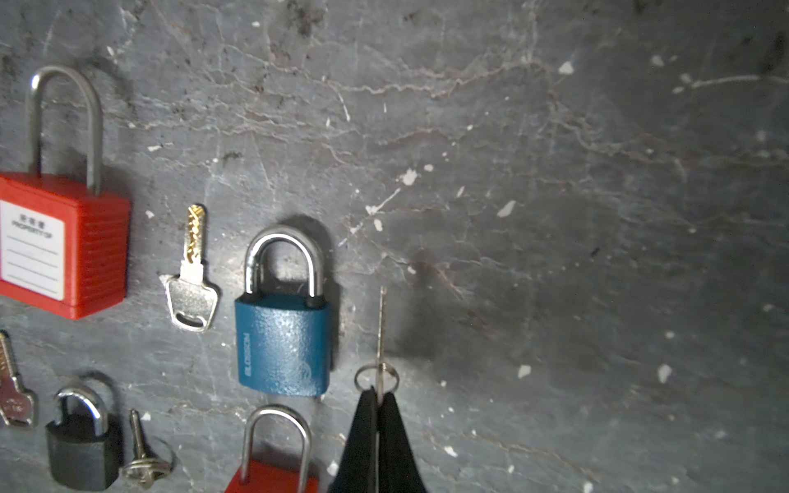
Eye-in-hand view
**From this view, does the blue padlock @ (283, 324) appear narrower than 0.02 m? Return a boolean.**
False

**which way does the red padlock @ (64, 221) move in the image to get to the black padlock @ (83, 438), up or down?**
down

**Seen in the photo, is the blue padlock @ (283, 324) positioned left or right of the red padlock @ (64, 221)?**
right

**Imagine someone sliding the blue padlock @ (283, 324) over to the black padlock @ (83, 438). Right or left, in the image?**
left

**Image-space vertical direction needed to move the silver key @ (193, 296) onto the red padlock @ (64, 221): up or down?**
up

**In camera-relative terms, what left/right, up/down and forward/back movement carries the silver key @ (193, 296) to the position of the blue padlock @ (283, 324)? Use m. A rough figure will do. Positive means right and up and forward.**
(0.04, -0.01, -0.02)

